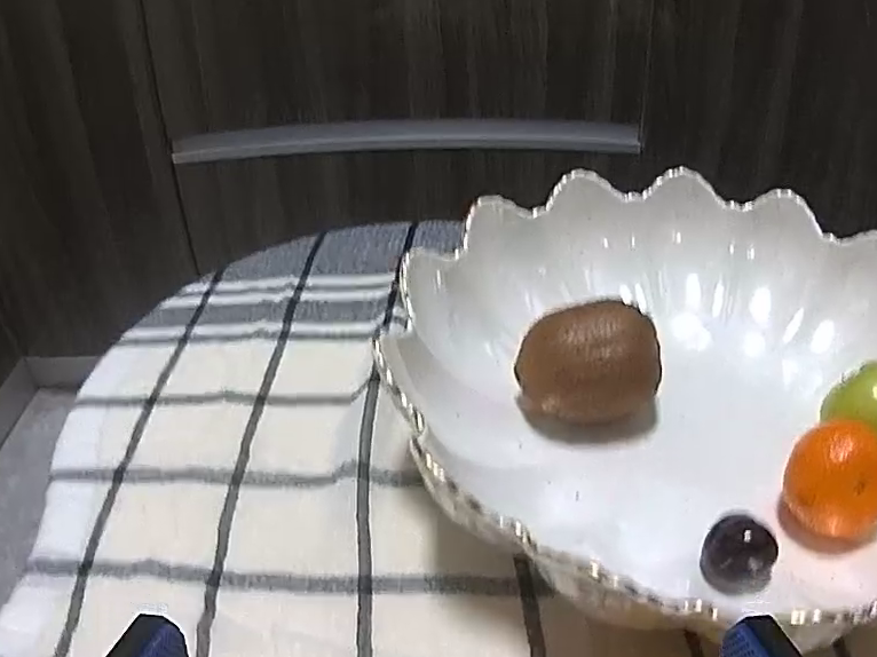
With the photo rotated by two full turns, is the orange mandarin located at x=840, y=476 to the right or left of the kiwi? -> right
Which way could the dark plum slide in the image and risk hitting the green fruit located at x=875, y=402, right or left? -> right
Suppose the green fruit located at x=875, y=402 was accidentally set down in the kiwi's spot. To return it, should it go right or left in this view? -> right
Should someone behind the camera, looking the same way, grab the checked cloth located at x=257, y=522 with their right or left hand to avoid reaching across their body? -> left
